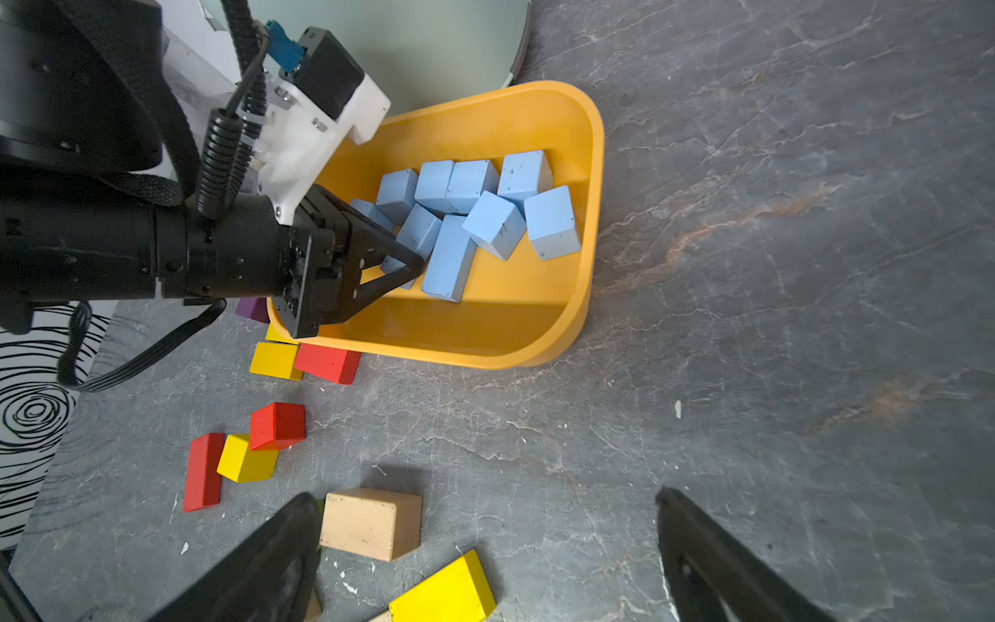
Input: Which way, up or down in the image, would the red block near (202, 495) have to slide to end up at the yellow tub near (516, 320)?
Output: Up.
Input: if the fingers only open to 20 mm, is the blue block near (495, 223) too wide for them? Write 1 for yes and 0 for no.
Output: 1
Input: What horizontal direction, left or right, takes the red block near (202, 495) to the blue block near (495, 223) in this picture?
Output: Right.
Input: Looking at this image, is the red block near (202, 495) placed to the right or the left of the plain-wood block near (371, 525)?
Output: Left.
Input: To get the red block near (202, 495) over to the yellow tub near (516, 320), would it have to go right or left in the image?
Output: Right.
